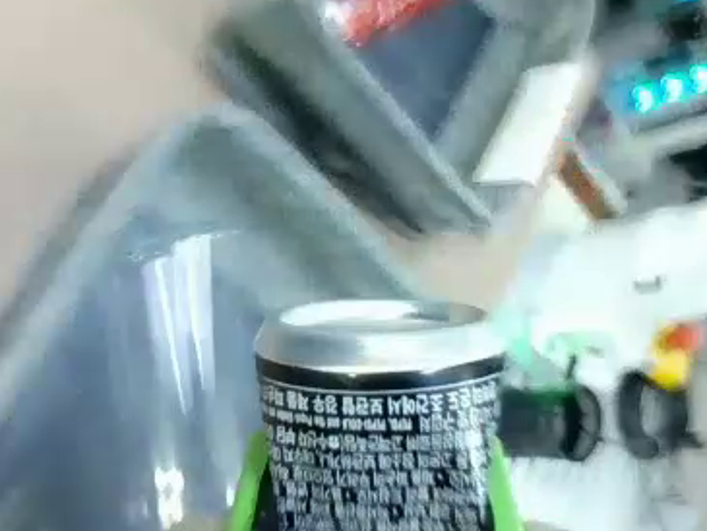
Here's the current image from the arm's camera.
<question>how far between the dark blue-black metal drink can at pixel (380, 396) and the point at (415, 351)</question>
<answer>Around 0.010 metres.</answer>
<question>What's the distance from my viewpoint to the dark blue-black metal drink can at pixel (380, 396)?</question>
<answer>Somewhere near 0.118 metres.</answer>
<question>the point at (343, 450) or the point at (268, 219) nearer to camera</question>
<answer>The point at (343, 450) is closest.</answer>
